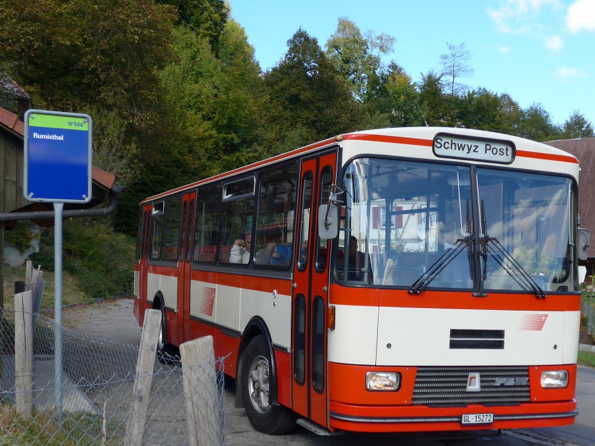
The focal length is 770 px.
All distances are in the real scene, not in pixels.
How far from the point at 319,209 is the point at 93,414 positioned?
300 cm

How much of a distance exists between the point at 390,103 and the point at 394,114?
226 cm

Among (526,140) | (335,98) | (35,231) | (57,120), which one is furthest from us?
(335,98)

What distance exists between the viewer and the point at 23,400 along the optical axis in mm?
6905

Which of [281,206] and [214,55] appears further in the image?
[214,55]

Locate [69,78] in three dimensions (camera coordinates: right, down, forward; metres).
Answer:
(-9.74, -6.21, 33.28)

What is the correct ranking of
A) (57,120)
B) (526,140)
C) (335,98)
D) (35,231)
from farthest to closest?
1. (335,98)
2. (35,231)
3. (526,140)
4. (57,120)

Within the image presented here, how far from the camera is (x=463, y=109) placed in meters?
60.0

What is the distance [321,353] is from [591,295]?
4335 centimetres

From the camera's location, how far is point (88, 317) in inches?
893

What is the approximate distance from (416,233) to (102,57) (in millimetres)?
27930

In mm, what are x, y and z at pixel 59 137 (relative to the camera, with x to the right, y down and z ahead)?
(-1958, -704, 6400)

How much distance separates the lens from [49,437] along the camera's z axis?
6.35 m

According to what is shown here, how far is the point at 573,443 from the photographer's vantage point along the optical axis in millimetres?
8202

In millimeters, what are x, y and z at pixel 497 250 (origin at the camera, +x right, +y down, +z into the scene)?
(1898, 258, 7208)

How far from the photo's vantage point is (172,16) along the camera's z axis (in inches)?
1365

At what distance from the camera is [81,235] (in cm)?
3225

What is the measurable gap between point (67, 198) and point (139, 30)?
2701cm

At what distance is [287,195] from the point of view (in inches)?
333

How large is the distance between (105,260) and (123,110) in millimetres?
6813

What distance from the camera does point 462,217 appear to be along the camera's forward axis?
7161mm

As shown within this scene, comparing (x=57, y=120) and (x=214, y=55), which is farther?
(x=214, y=55)
